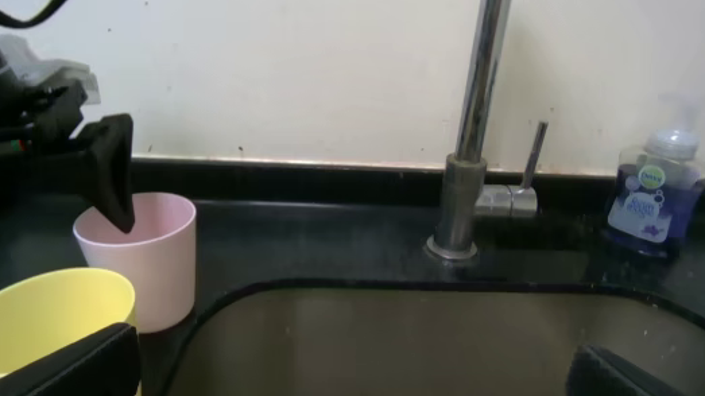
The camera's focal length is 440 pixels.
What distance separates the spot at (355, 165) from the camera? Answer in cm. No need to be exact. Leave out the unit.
44
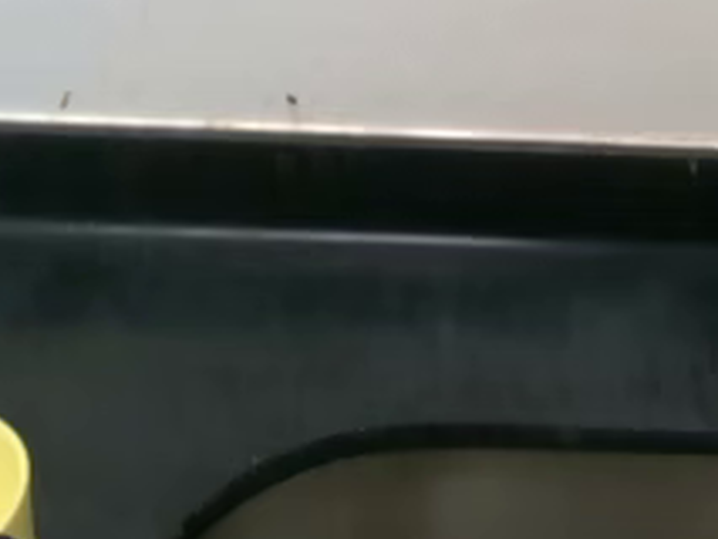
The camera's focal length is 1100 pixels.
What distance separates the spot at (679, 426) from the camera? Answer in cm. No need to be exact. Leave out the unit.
32
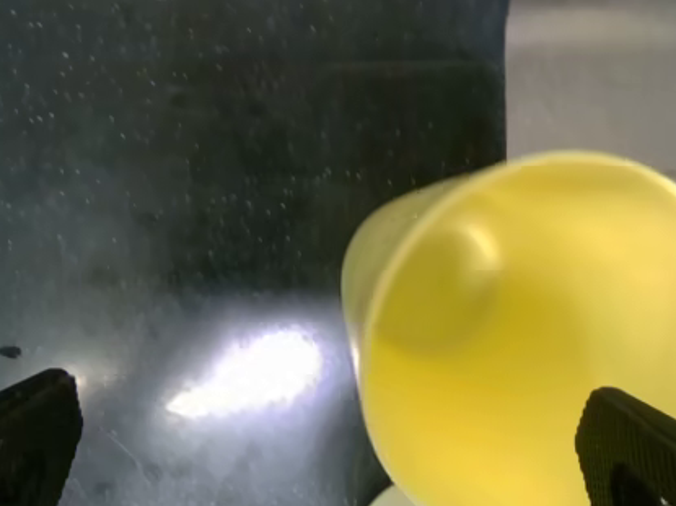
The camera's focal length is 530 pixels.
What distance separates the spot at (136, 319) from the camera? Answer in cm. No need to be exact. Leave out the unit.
17
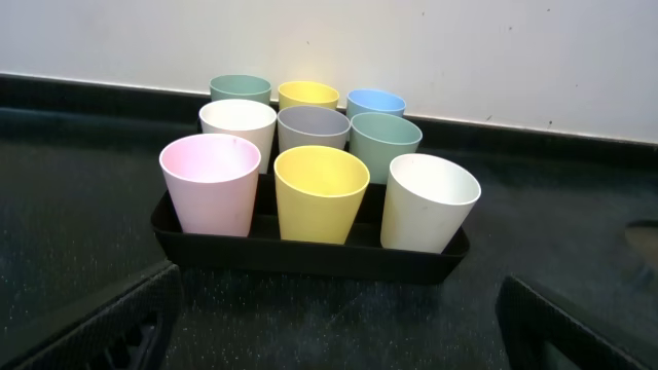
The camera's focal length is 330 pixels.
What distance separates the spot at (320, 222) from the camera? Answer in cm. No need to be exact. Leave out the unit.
26
